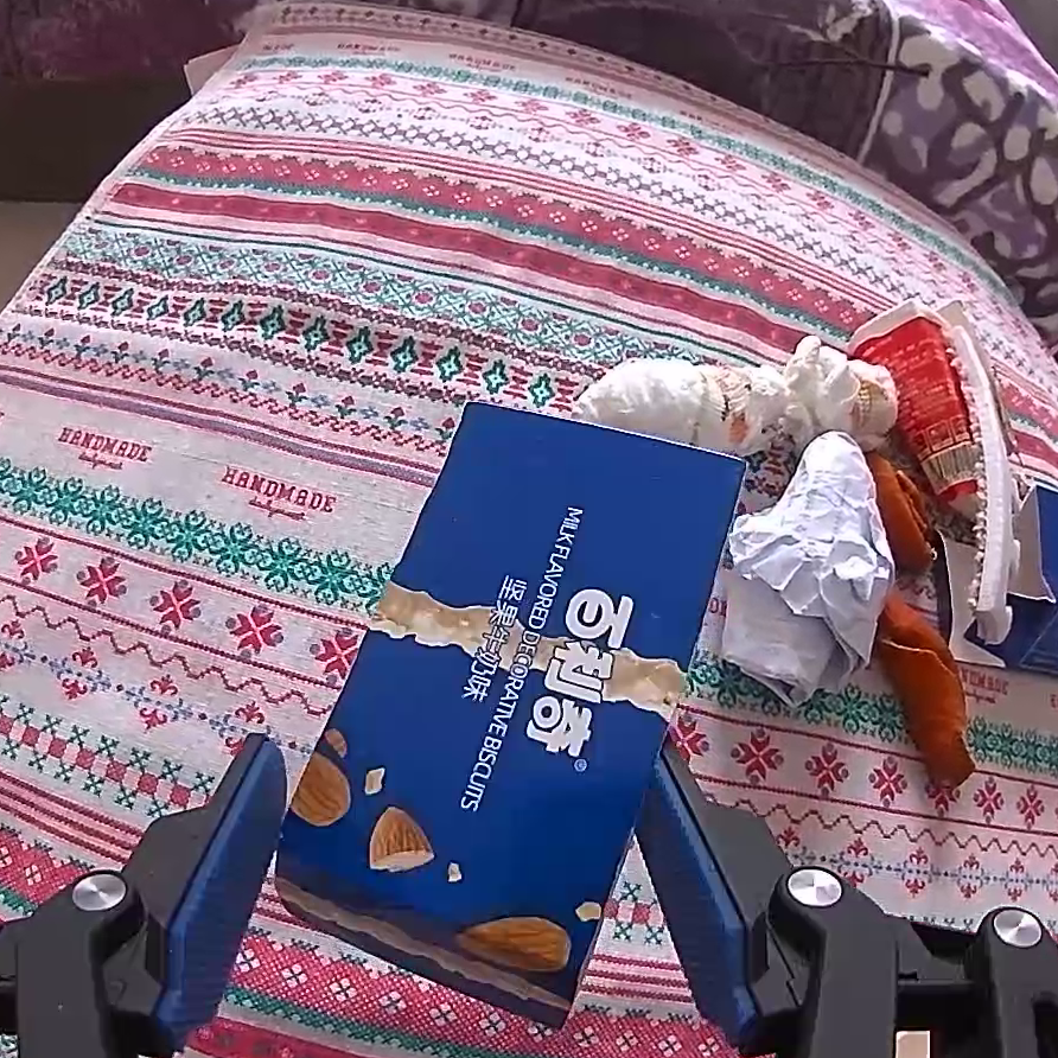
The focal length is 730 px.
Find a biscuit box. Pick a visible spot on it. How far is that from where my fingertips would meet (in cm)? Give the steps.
Where the fingertips would meet: at (456, 759), depth: about 13.1 cm
Biscuit box: at (467, 797), depth: about 10.7 cm
Forward = object depth - fingertip depth = 10.7 - 13.1 = -2.4 cm
Right of the fingertips: about 0.2 cm
Down from the fingertips: about 0.0 cm
Total distance = sqrt(forward^2 + right^2 + down^2) = sqrt((-2.4)^2 + 0.2^2 + 0.0^2) = 2.4 cm
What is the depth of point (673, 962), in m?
0.192
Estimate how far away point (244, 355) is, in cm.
25.8
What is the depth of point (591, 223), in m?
0.298
